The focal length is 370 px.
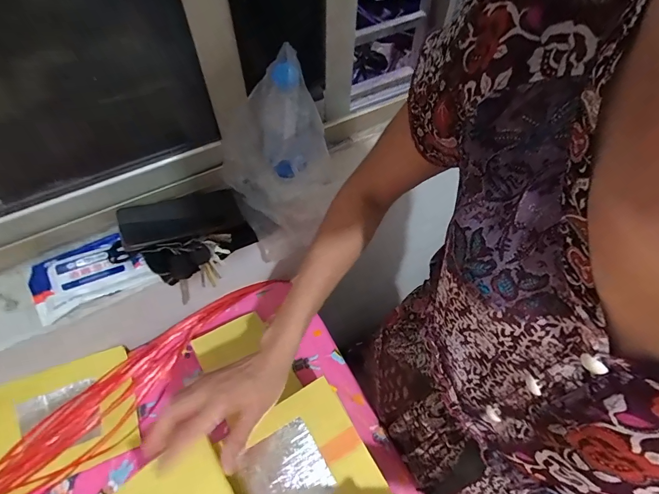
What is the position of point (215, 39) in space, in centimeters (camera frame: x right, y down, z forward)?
(-12.5, -22.7, 40.9)

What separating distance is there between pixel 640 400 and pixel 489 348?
9.4 cm

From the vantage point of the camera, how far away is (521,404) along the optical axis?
9.97 inches

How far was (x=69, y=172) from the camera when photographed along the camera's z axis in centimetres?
90.3

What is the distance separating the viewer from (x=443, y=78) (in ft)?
0.889

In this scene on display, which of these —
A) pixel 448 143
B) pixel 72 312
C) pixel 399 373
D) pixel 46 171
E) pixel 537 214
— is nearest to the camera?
pixel 537 214

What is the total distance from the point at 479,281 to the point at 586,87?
0.402 ft

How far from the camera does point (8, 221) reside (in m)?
0.484

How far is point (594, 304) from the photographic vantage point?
0.192 m

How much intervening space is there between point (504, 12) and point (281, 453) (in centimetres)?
46.6

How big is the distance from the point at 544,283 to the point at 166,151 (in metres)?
0.512

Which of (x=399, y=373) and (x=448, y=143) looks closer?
(x=448, y=143)

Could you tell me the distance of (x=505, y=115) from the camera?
21.6 cm

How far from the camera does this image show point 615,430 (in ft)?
0.633

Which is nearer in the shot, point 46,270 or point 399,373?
point 399,373

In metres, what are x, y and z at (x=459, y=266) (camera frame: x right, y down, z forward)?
(0.092, 0.014, 0.264)

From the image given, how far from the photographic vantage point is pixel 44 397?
0.558 meters

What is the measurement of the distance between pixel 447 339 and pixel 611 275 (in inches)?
5.91

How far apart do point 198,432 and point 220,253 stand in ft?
0.843

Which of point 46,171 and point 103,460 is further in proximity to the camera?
point 46,171

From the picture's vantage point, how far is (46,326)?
0.505 meters

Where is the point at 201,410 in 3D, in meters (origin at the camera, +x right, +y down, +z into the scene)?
(-0.130, 0.167, 0.380)

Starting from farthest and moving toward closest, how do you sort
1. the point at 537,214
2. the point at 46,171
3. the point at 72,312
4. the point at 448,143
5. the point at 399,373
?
the point at 46,171 → the point at 72,312 → the point at 399,373 → the point at 448,143 → the point at 537,214
